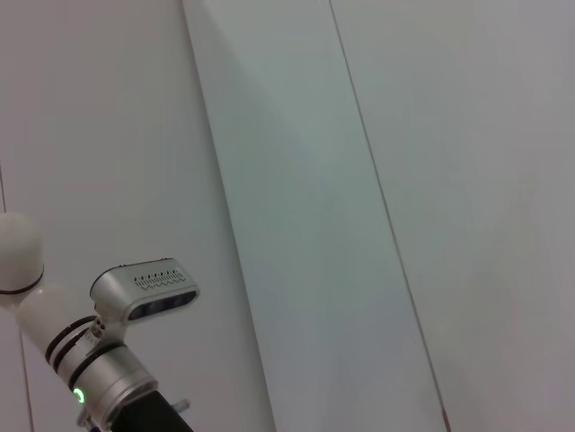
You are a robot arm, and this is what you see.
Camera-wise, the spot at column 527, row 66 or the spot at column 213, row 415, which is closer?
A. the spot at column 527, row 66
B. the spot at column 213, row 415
A
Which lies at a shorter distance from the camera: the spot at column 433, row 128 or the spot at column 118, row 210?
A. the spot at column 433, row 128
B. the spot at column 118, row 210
A
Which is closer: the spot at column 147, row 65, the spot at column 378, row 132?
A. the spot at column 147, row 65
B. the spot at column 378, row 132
B
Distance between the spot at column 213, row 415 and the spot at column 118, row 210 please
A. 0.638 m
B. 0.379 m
B
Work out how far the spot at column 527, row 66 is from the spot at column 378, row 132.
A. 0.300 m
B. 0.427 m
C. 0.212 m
C
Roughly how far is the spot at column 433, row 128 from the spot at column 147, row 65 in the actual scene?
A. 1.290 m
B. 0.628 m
B
